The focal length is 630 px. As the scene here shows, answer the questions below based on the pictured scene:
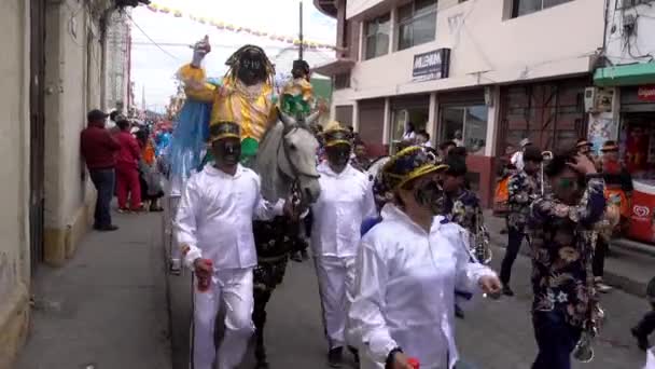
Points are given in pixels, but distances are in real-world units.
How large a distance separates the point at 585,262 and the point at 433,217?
1501mm

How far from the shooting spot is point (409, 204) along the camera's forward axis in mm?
2732

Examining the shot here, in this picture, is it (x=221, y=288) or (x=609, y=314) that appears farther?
(x=609, y=314)

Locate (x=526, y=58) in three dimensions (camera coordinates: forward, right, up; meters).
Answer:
(13.68, 4.33, 2.73)

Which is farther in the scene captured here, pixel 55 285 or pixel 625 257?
pixel 625 257

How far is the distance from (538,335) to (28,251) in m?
3.66

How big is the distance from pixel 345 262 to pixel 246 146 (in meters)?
1.24

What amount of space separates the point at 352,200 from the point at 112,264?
3.48 metres

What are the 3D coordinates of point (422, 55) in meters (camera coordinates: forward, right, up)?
(18.33, 2.78, 3.76)

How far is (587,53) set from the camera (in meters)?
11.7

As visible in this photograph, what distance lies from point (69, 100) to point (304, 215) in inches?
169

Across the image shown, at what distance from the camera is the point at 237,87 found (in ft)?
17.8

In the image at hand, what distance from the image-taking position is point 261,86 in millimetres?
5512

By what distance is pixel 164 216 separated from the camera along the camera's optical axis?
1165 centimetres

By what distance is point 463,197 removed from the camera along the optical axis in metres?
6.64

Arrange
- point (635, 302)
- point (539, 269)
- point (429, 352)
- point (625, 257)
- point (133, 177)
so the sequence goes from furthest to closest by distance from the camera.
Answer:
point (133, 177) > point (625, 257) > point (635, 302) > point (539, 269) > point (429, 352)

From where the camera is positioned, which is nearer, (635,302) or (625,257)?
(635,302)

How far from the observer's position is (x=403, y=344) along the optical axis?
2.64 metres

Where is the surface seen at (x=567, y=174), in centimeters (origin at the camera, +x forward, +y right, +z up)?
(381, 145, 6)

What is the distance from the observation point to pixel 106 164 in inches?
360

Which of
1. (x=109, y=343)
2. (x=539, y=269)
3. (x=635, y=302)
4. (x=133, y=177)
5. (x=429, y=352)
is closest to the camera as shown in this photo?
(x=429, y=352)

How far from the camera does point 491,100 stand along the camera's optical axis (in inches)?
587

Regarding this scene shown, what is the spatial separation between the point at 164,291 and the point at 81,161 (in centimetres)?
358
